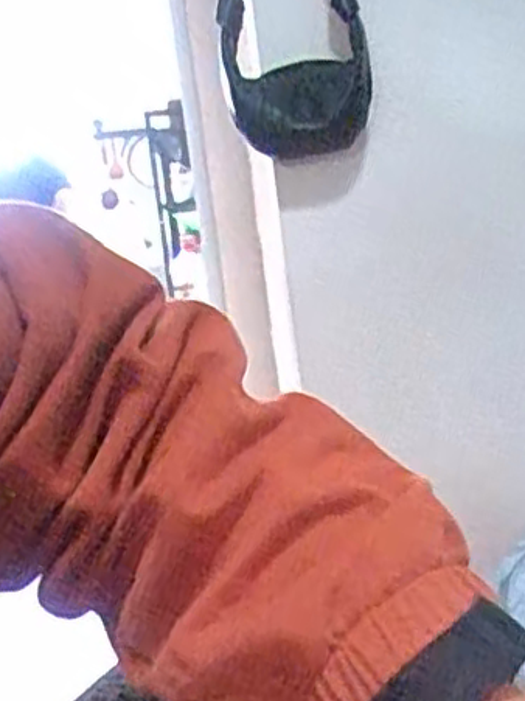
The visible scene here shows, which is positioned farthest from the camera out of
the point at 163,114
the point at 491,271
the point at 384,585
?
the point at 163,114

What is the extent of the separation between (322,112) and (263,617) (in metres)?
1.047

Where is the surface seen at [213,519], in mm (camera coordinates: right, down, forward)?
(-16, 54, 296)

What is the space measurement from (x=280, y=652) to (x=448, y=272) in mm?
1255

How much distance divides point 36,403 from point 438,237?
119.7cm

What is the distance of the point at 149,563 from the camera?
30.3 centimetres

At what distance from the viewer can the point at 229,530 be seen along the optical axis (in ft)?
0.966

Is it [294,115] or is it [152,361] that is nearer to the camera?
[152,361]

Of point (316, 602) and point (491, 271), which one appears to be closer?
point (316, 602)

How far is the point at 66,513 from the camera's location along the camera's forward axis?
1.006 feet

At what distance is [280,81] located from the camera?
125.4cm

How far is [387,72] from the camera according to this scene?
1247 millimetres

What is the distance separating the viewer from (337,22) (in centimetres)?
122.3

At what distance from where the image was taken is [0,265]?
0.300 m

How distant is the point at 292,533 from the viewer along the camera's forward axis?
0.291m

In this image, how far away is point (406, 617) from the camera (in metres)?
0.271

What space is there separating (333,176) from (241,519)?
94.5 cm

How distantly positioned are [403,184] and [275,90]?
27.1 centimetres

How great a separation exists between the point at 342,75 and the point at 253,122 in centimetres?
14.6

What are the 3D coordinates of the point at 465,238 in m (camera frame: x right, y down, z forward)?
(0.315, -0.174, 1.387)

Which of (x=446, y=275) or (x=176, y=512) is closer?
(x=176, y=512)

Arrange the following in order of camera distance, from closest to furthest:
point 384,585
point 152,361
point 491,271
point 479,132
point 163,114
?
1. point 384,585
2. point 152,361
3. point 479,132
4. point 491,271
5. point 163,114

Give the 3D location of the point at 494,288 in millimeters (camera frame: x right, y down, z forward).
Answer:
(372, -100, 1435)
